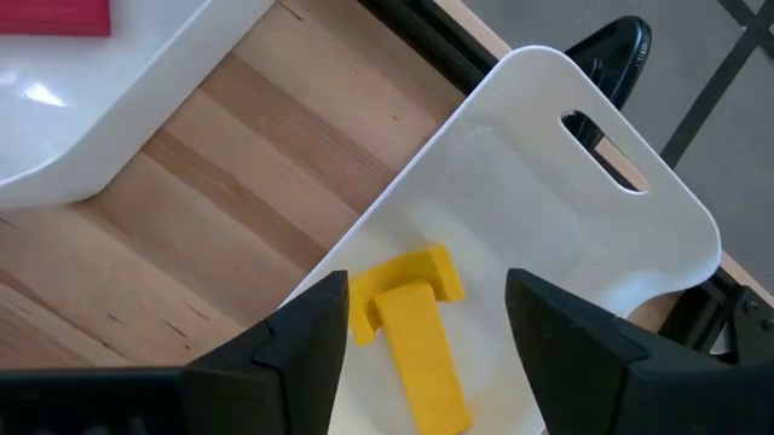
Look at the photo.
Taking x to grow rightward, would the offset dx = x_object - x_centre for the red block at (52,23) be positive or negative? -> negative
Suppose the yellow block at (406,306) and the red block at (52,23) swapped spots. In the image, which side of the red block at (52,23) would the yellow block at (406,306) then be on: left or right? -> left
